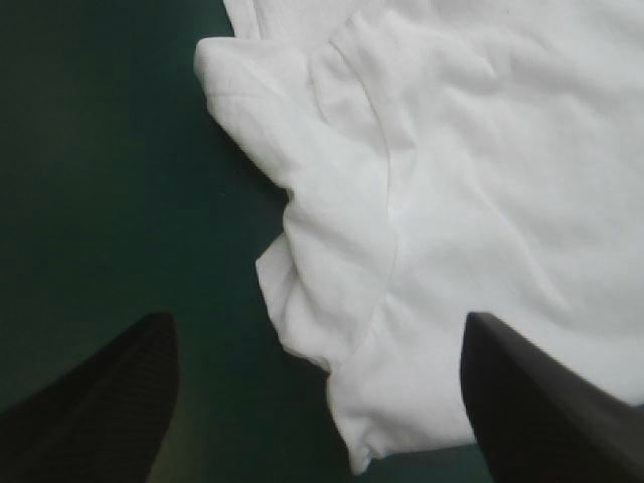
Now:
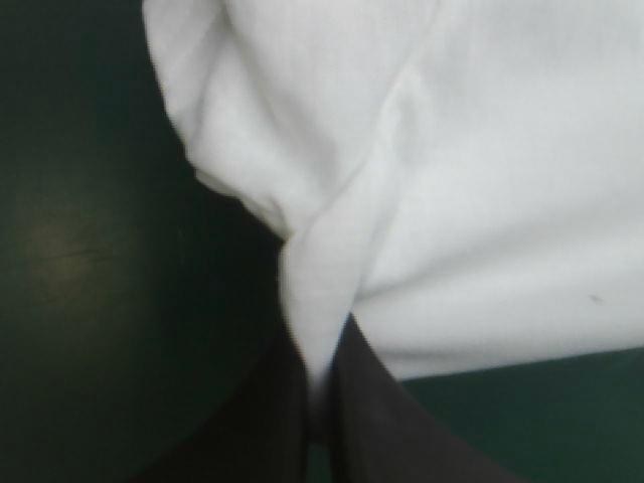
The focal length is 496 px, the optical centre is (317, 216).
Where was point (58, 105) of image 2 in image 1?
[219, 379]
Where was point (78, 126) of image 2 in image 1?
[228, 389]
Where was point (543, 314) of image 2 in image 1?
out of view
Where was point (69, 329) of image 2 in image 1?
out of view
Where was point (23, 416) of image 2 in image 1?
out of view
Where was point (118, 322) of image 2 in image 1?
out of view
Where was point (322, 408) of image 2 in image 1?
on the gripper
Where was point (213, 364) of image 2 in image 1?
out of view
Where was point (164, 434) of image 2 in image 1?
out of view
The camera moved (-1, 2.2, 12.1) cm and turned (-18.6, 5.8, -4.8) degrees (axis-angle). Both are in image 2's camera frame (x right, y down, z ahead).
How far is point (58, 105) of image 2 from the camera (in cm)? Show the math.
Match in image 1: (219, 379)
Lens distortion: small
Without the rotation = (219, 379) rotated by (18.6, -5.8, 4.8) degrees = (165, 204)
Parallax in x = 165 - 58 = 107 px
Pixels from centre = 165 - 317 = -152 px
Depth = (focal length * move right - pixels from centre * move ahead) / parallax = (496 * (-1) - (-152) * 12.1) / 107 = (-496 - (-1839.2)) / 107 = 1343.2 / 107 = 12.6 cm
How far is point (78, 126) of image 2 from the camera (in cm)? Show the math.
Match in image 1: (228, 389)
Lens distortion: small
Without the rotation = (228, 389) rotated by (18.6, -5.8, 4.8) degrees = (174, 214)
Parallax in x = 174 - 78 = 96 px
Pixels from centre = 174 - 317 = -143 px
Depth = (focal length * move right - pixels from centre * move ahead) / parallax = (496 * (-1) - (-143) * 12.1) / 96 = (-496 - (-1730.3)) / 96 = 1234.3 / 96 = 12.9 cm
